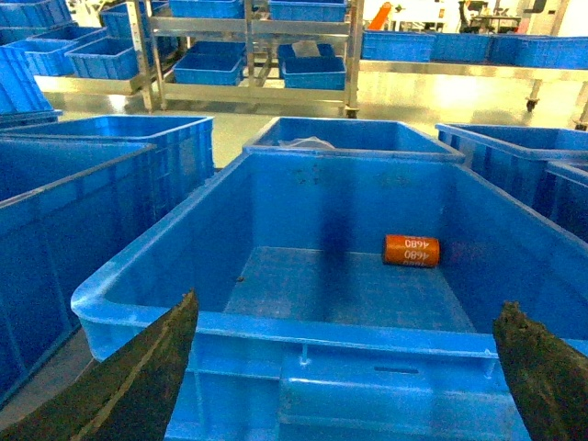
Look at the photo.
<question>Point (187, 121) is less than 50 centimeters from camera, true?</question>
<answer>no</answer>
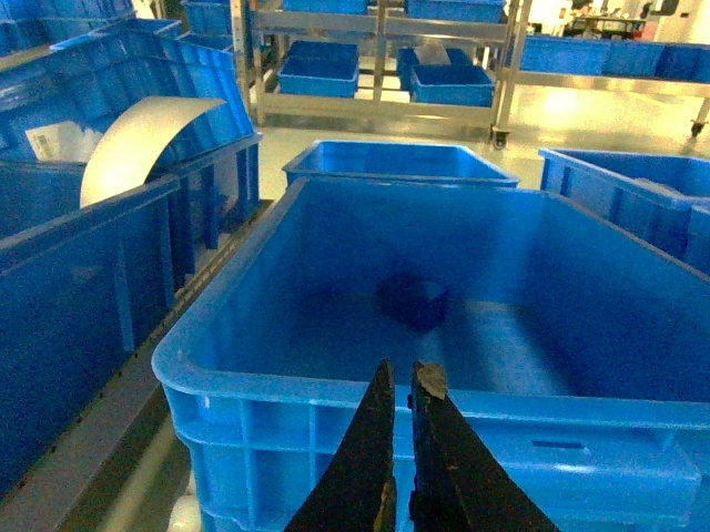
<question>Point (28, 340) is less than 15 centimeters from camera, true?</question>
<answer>no</answer>
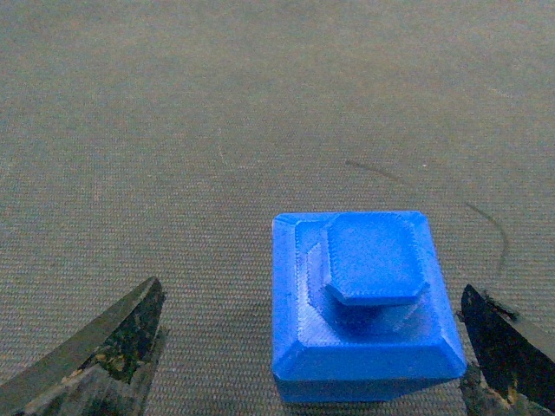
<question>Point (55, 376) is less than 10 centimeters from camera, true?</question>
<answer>yes</answer>
